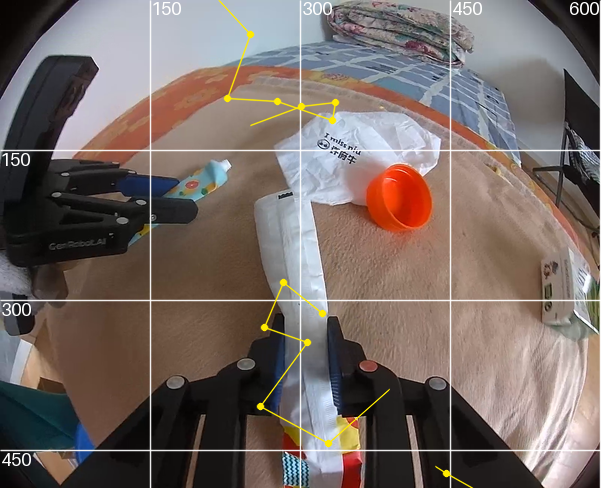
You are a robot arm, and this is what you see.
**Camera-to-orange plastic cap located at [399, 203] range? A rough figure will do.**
16cm.

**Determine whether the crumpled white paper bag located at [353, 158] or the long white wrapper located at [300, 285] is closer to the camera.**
The long white wrapper.

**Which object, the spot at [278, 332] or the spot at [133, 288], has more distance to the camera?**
The spot at [133, 288].

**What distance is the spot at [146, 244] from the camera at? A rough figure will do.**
17cm.

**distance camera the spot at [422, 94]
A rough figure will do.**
39cm.

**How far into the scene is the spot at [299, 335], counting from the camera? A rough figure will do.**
11cm.

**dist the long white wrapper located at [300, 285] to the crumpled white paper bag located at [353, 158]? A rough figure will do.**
11cm.

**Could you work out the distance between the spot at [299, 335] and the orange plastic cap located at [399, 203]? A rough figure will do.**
12cm.

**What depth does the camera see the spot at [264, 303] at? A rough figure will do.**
14cm.

